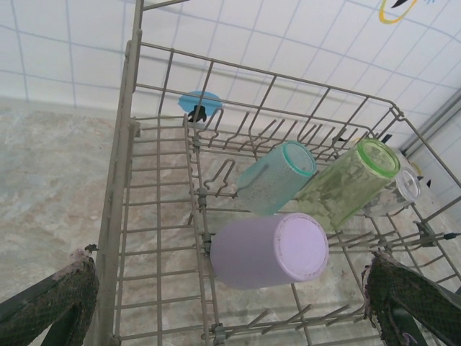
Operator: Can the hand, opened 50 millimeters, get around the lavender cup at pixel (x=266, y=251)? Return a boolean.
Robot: false
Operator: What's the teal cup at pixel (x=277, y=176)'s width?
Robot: Around 71 millimeters across.
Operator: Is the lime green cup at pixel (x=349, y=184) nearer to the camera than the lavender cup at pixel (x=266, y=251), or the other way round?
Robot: Looks like the lavender cup.
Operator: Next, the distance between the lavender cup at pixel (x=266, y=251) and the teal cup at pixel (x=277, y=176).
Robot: About 130 millimeters apart.
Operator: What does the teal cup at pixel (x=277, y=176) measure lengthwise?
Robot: Probably 119 millimeters.
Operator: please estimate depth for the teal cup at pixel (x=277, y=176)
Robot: It's 360 millimeters away.
